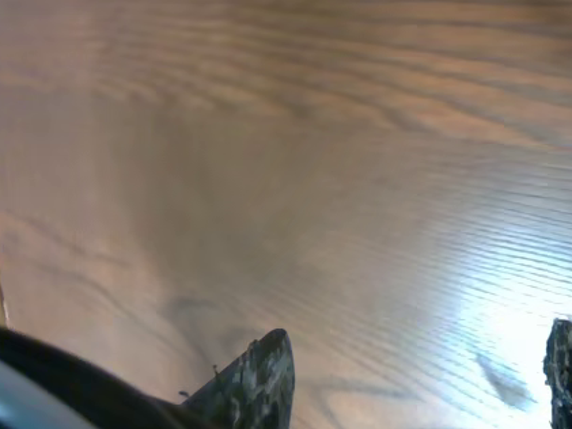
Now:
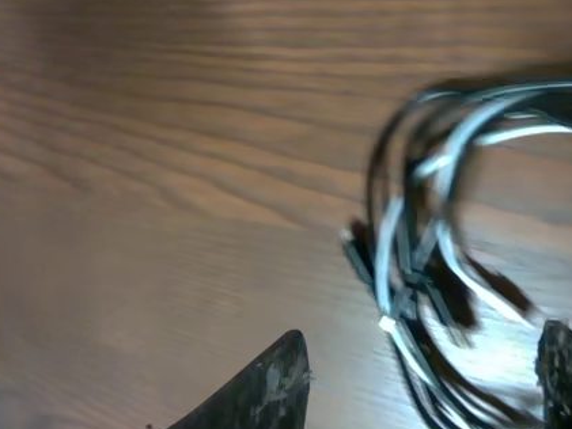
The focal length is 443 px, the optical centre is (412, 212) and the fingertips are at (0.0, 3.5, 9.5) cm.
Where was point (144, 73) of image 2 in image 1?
out of view
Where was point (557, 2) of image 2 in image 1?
out of view
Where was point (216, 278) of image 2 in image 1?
[436, 199]
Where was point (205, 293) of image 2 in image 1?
[421, 215]
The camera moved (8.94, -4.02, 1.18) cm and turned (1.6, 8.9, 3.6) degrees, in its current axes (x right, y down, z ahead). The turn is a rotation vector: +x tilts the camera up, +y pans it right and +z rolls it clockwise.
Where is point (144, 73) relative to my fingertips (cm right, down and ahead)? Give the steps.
In image 1: out of view, so can't triangulate
Depth ≈ 25.4 cm
Right of the camera ≈ -15.6 cm
Down from the camera ≈ -8.0 cm
From the fingertips = (right, down, depth) - fingertips = (-15.6, -8.0, 25.4) - (0.0, 3.5, 9.5) = (-15.6, -11.5, 15.9) cm
If I closed now, would that point be between the fingertips? no
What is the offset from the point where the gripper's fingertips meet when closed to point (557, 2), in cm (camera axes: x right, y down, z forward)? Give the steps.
In image 1: out of view, so can't triangulate
Depth ≈ 16.7 cm
Right of the camera = (x - centre x) * depth / focal length = (557 - 412) * 16.7 / 443 = 5.5 cm
Down from the camera = (y - centre y) * depth / focal length = (2 - 212) * 16.7 / 443 = -7.9 cm
From the fingertips = (right, down, depth) - fingertips = (5.5, -7.9, 16.7) - (0.0, 3.5, 9.5) = (5.5, -11.4, 7.2) cm
If I closed now, would that point be between the fingertips? no
